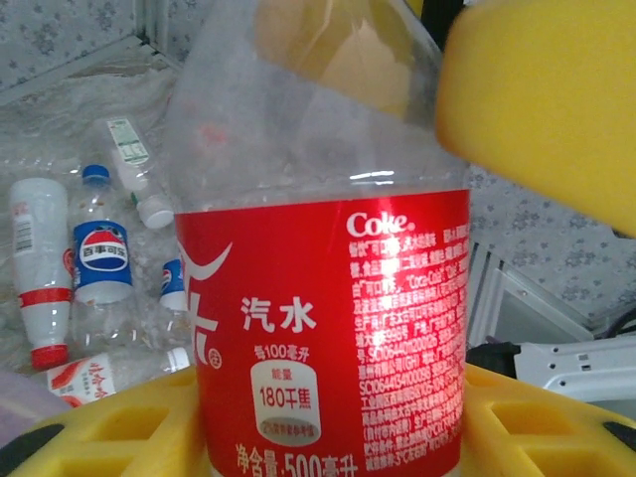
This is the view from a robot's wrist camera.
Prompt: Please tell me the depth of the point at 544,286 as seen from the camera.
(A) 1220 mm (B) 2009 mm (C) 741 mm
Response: (C) 741 mm

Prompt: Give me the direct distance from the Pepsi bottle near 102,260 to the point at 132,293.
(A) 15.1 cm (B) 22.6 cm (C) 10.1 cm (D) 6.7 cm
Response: (D) 6.7 cm

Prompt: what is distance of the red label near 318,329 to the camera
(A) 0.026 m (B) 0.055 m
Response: (B) 0.055 m

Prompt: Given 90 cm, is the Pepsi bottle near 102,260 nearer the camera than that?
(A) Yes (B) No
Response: (A) Yes

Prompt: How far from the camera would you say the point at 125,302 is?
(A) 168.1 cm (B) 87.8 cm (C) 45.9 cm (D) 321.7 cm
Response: (C) 45.9 cm

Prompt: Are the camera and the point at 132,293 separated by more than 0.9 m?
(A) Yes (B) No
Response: (B) No

